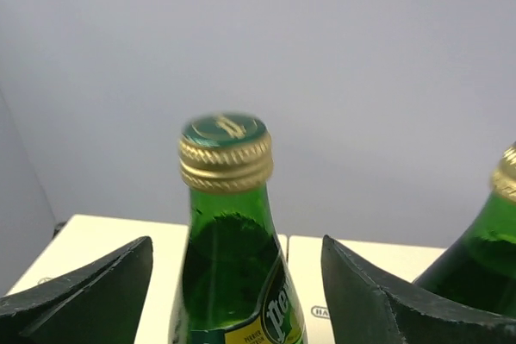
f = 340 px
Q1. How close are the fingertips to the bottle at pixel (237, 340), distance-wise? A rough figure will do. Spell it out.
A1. forty-two millimetres

